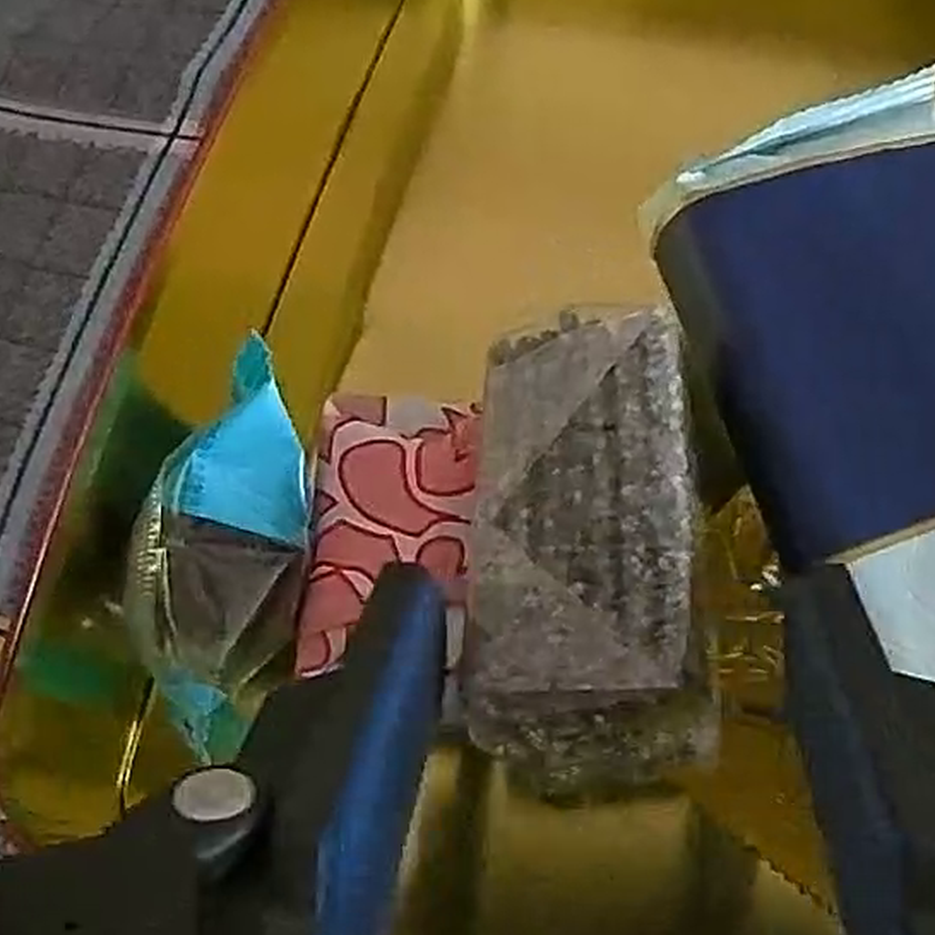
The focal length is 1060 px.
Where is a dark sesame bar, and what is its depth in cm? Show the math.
Position in the image: (588, 548)
Endpoints: (469, 563), (697, 542)
Size in pixels = sqrt((697 - 469)^2 + (563 - 542)^2) = 229 px
Real size: about 2.8 cm
Depth = focal length * real size / size in pixels = 1060 * 2.8 / 229 = 13.0 cm
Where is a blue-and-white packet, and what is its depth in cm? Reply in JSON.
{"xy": [896, 360], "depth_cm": 14.6}
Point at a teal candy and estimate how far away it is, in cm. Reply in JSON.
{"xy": [220, 514], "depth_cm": 13.1}
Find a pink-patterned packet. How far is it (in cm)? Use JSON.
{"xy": [391, 514], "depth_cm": 14.3}
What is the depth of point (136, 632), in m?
0.124
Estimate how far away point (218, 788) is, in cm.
7.6
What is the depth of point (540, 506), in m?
0.128
